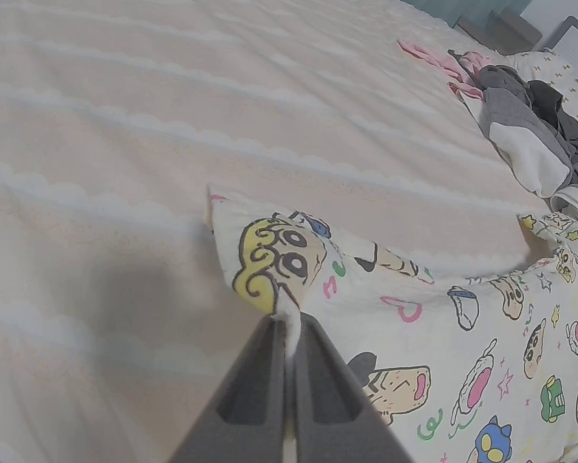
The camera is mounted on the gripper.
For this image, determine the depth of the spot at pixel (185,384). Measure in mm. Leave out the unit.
129
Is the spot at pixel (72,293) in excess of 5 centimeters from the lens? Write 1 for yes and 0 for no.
1
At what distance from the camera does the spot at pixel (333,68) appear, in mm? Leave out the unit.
312
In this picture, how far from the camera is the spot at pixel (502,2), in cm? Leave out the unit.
103.0
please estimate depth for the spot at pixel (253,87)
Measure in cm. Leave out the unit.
24.3
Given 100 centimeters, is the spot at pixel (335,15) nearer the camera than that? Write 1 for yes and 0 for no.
1
